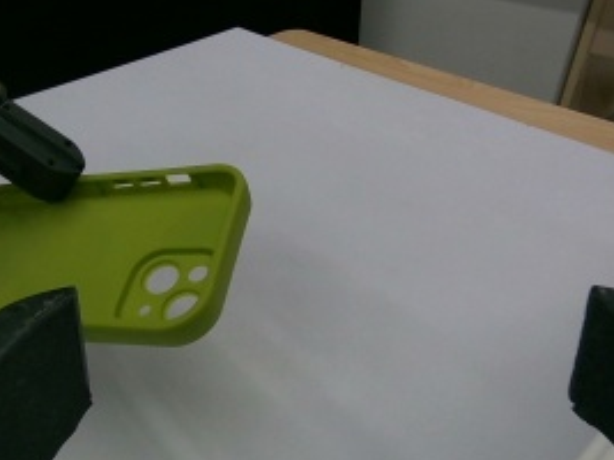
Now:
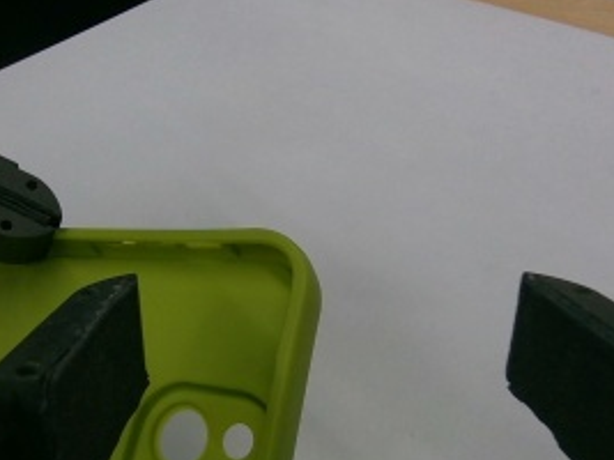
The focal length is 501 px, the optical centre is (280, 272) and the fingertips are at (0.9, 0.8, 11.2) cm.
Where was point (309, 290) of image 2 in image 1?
[242, 195]
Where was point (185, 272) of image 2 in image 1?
[165, 197]
